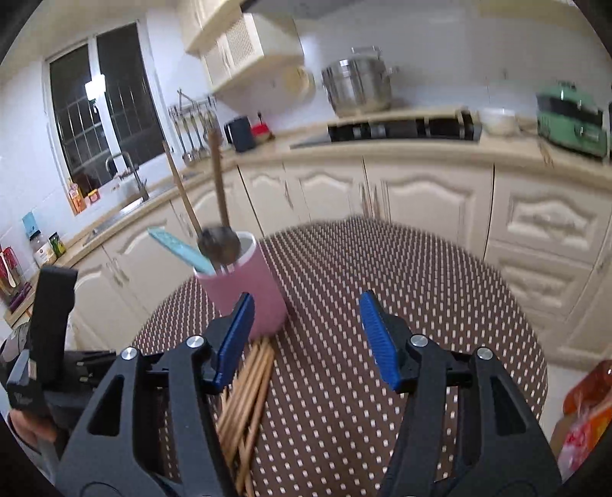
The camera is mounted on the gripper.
Camera-to-point (x=395, y=207) range? Roughly is fine.
=> 715 mm.
Tell me the distance from the viewpoint to point (x=464, y=104). Roughly is fine.
=> 768 mm.
Find the difference in distance from the camera, point (x=127, y=140) versus point (x=436, y=230). Roughly is fine.
=> 597 mm.
Order point (x=131, y=168) and point (x=151, y=146) by distance to the camera: which is closest?
=> Point (x=131, y=168).
camera to point (x=131, y=140) distance pls
Roughly is fine.
=> 1256 mm.
